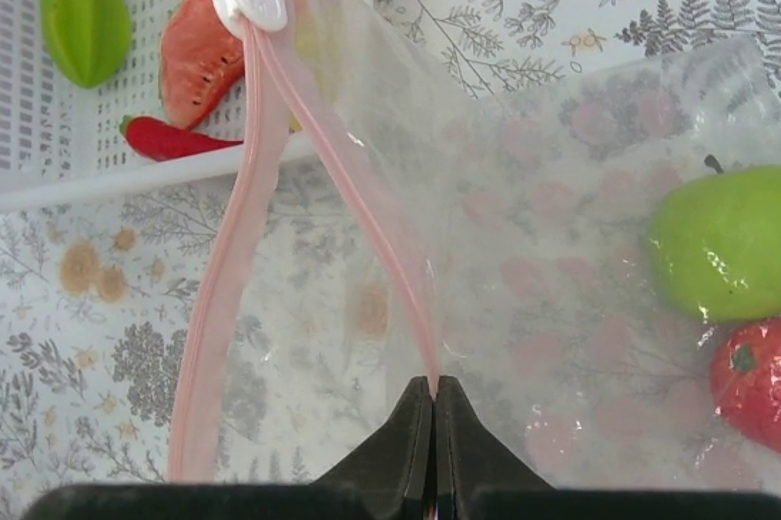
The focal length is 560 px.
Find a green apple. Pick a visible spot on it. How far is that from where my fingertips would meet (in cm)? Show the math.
Where the fingertips would meet: pixel (435, 390), depth ≈ 14.9 cm
Green apple: pixel (738, 242), depth ≈ 25.9 cm
Ahead = object depth - fingertip depth = 25.9 - 14.9 = 11.0 cm
Right of the fingertips ≈ 14.0 cm
Down from the fingertips ≈ -5.4 cm
Straight-line distance = sqrt(ahead^2 + right^2 + down^2) = sqrt(11.0^2 + 14.0^2 + (-5.4)^2) = 18.6 cm
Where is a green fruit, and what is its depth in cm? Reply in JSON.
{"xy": [89, 27], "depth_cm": 42.4}
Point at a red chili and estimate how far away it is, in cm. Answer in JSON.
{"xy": [178, 141], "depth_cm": 40.1}
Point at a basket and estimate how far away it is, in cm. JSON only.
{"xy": [70, 127], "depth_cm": 46.3}
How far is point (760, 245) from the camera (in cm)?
25.4
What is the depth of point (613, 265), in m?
0.329
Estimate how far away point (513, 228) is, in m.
0.350
